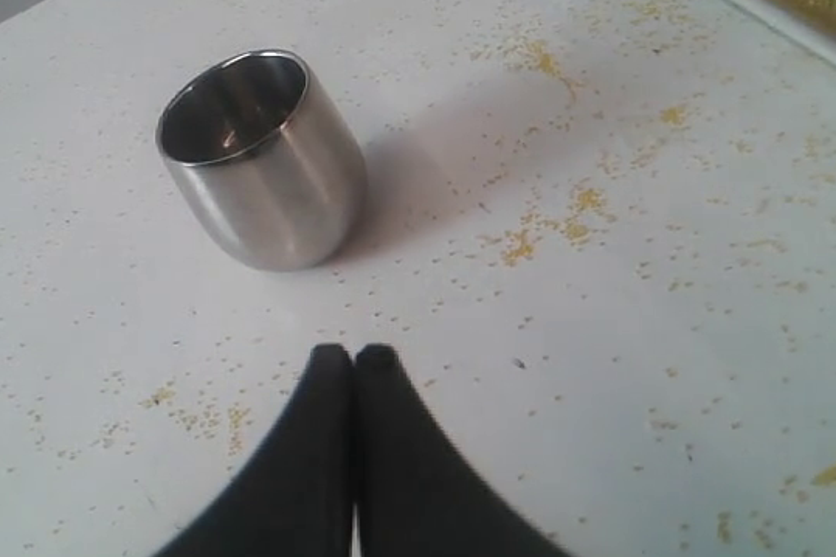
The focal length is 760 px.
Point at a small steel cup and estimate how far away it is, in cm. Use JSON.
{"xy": [259, 149], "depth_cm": 27.7}
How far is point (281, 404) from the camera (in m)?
0.285
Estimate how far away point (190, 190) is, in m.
0.293
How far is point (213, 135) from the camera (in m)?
0.328
